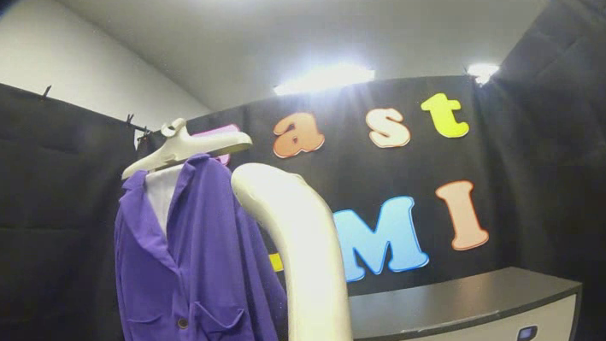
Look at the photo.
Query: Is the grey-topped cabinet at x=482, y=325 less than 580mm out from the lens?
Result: Yes.
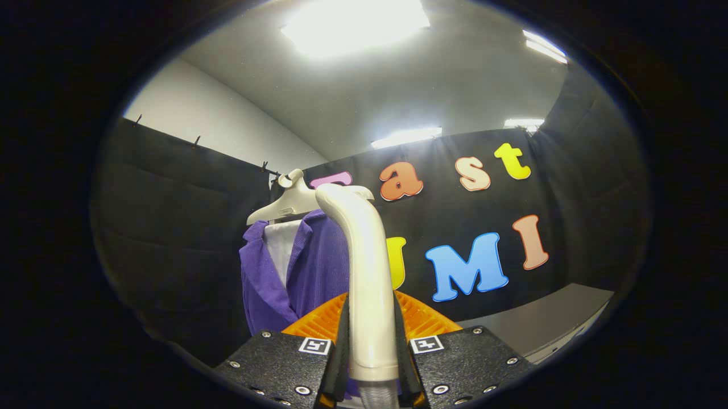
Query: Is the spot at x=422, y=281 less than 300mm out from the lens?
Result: No.
